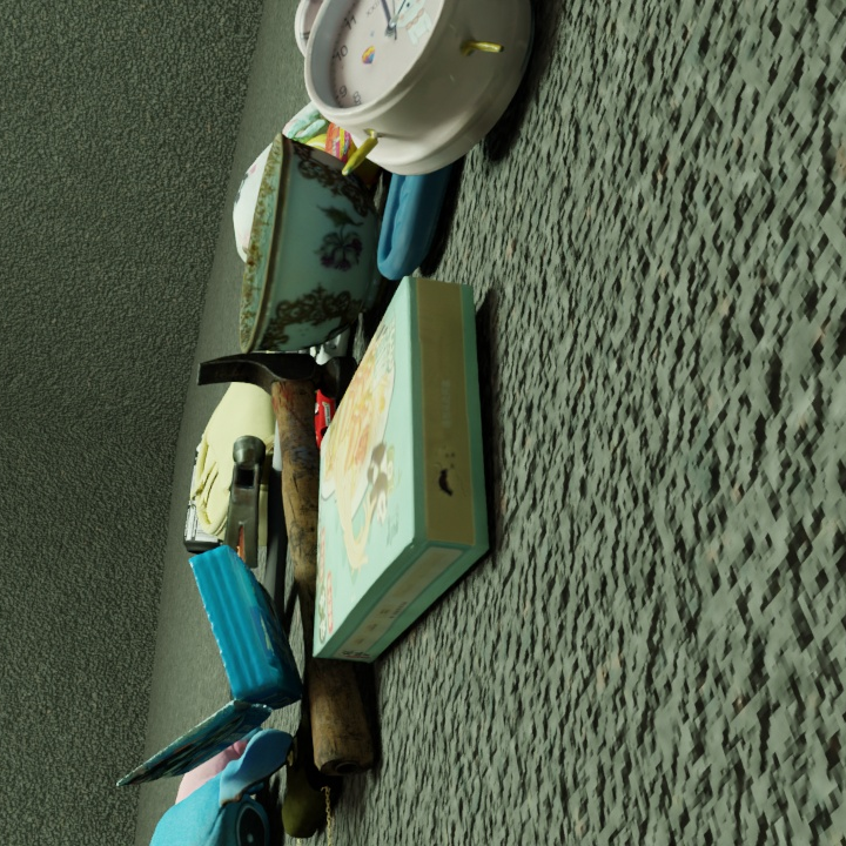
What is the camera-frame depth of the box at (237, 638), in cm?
74.0
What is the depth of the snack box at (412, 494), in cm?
58.3
